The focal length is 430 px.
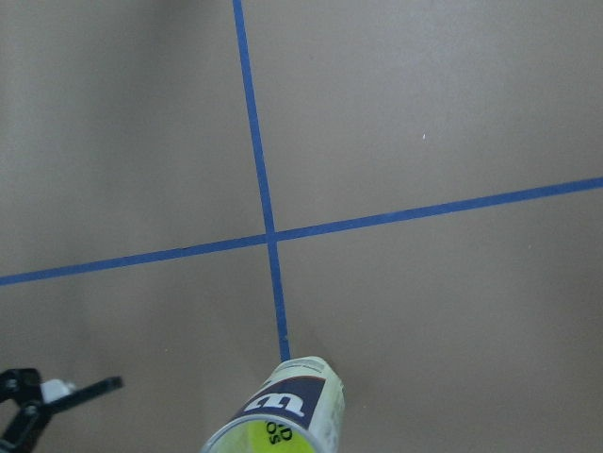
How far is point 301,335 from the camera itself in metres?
0.442

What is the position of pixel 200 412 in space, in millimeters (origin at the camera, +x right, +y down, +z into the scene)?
(-105, 194, 448)

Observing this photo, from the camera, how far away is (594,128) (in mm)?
427

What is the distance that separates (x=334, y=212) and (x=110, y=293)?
26.0cm

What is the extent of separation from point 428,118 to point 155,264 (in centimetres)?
32.8

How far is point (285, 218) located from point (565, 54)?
331 mm

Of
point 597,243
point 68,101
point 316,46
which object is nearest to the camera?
point 597,243

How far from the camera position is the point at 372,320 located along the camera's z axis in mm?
435

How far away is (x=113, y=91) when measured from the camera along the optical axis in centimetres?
50.3

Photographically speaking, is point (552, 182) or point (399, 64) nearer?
point (552, 182)

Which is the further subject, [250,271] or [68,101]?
[68,101]

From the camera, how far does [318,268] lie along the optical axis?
17.62 inches

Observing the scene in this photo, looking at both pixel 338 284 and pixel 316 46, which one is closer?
pixel 338 284

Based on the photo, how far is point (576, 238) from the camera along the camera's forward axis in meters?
0.418

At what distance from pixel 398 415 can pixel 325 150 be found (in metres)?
0.275

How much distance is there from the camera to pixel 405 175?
0.447m

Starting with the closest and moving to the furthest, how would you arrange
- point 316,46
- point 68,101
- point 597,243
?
point 597,243, point 316,46, point 68,101

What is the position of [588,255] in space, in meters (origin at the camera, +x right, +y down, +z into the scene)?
(0.275, 0.029, 0.415)

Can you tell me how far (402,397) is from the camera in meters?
0.423

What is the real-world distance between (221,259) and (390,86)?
25.6 cm

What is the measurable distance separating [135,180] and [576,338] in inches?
18.82

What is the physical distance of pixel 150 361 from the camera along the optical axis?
461 mm

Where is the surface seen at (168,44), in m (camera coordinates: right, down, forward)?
(-0.154, -0.207, 0.499)
